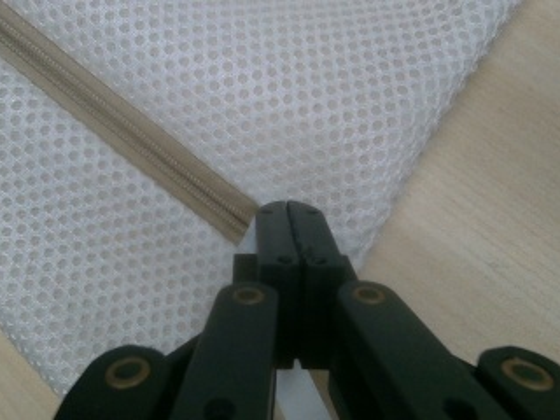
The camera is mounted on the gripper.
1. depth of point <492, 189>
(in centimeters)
Maybe 11.1 centimeters.
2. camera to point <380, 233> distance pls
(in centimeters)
That's 9.8 centimeters.
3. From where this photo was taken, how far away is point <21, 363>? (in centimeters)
I'd say 11.5 centimeters.
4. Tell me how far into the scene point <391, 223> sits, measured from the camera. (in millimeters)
Somewhere near 101 millimeters.
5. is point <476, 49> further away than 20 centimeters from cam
no
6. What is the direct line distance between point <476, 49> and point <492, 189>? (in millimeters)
Around 40 millimeters.
